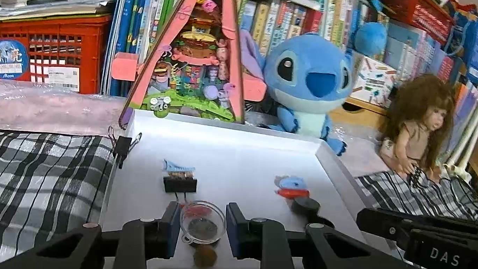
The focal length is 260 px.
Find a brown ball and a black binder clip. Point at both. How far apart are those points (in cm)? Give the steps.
Brown ball: at (205, 257), depth: about 20.2 cm
Black binder clip: at (122, 145), depth: about 26.9 cm
Gap in the image plane: about 12.7 cm
Depth gap = 26.9 - 20.2 = 6.7 cm
Distance = sqrt(gap in the image plane^2 + depth gap^2) = sqrt(12.7^2 + 6.7^2) = 14.4 cm
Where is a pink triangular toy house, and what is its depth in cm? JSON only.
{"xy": [196, 64], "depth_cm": 33.5}
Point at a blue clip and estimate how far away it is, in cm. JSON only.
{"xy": [175, 168], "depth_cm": 29.0}
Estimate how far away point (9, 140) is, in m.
0.264
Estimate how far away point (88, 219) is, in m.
0.209
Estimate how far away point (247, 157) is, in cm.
35.4
